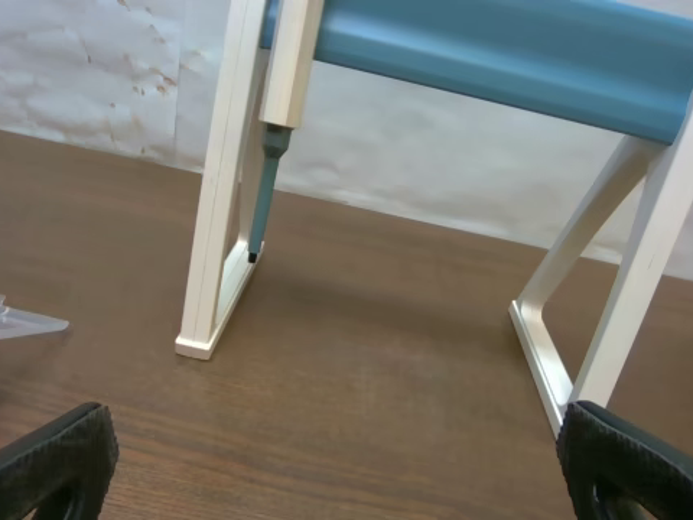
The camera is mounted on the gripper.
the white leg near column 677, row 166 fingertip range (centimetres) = 30
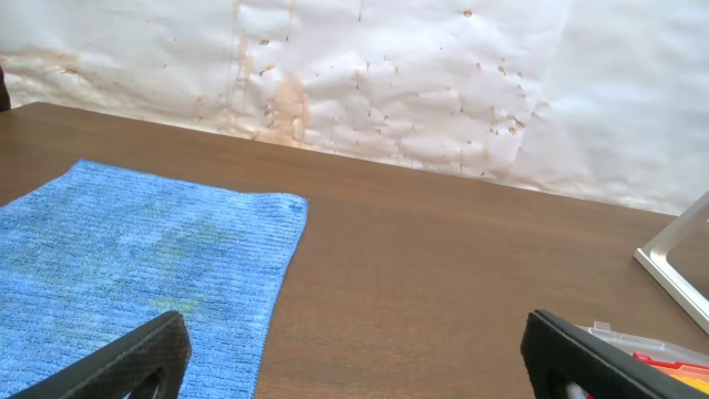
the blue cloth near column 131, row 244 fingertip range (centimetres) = 33
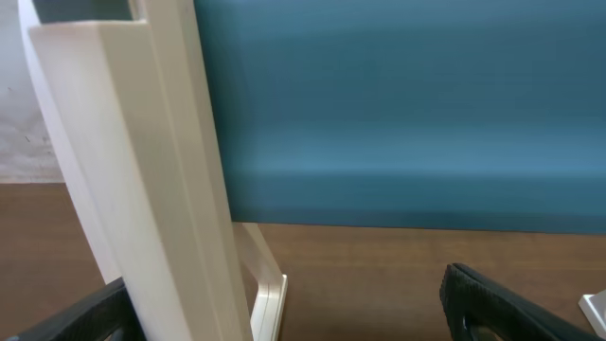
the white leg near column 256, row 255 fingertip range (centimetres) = 17
